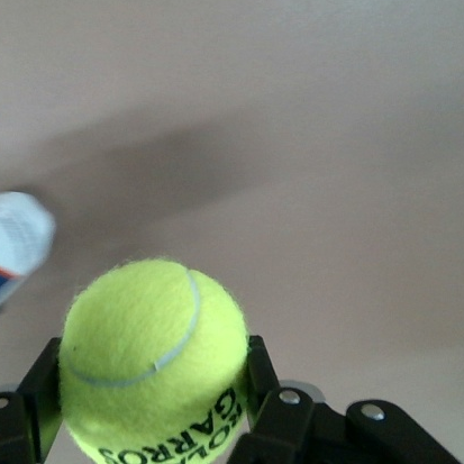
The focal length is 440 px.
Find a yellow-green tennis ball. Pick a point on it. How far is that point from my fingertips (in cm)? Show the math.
Where the fingertips would meet: pixel (156, 354), depth ≈ 16.4 cm
Yellow-green tennis ball: pixel (153, 348), depth ≈ 12.2 cm
Ahead = object depth - fingertip depth = 12.2 - 16.4 = -4.2 cm
Right of the fingertips ≈ 0.2 cm
Down from the fingertips ≈ -1.7 cm
Total distance = sqrt(ahead^2 + right^2 + down^2) = sqrt((-4.2)^2 + 0.2^2 + (-1.7)^2) = 4.5 cm
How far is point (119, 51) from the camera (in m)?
0.392
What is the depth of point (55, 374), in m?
0.134
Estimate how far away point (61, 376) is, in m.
0.135
